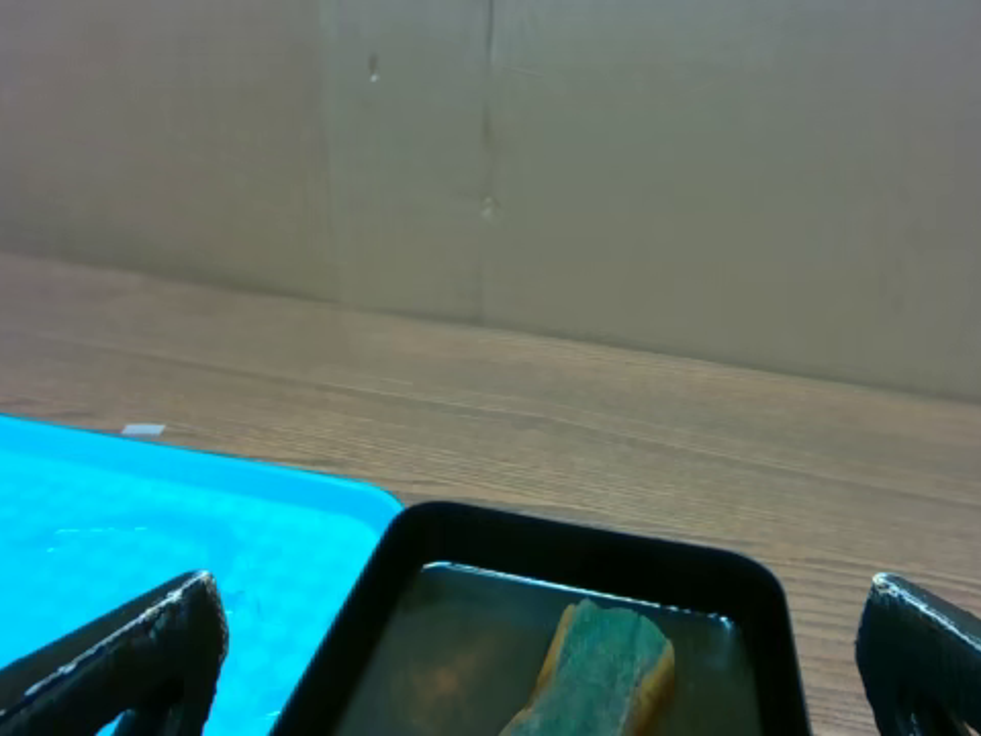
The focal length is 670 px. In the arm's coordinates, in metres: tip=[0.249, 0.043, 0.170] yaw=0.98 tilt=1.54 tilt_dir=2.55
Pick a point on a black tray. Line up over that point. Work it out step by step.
Black tray: pixel (428, 661)
Spot straight below the gripper: below the picture
Error right in the picture ≈ -0.035 m
Error up in the picture ≈ 0.134 m
Picture right, in the arm's axes = (cos(yaw), sin(yaw)) = (cos(0.98), sin(0.98)) = (0.557, 0.830)
Picture up, in the arm's axes = (-sin(yaw), cos(yaw)) = (-0.830, 0.557)
Move = error right * picture right + error up * picture up = -0.035 * (0.557, 0.830) + 0.134 * (-0.830, 0.557) = (-0.131, 0.046) m
New position = tip + move = (0.249, 0.043) + (-0.131, 0.046) = (0.118, 0.089) m
Distance to move = sqrt((-0.131)^2 + 0.046^2) = 0.139 m
Lined up to begin with (within 0.02 m)? 0.139 >= 0.02, so no
